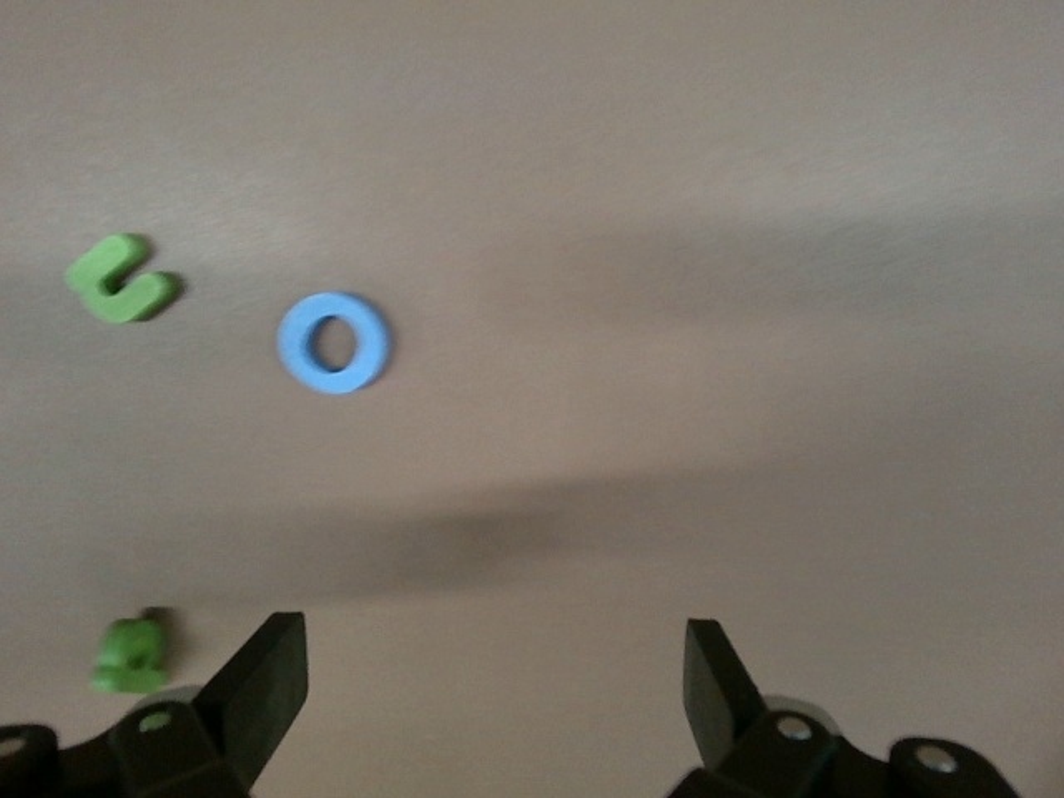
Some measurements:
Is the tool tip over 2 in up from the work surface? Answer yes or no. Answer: Yes.
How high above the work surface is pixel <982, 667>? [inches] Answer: 0.0 in.
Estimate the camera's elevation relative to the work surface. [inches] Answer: 8.4 in.
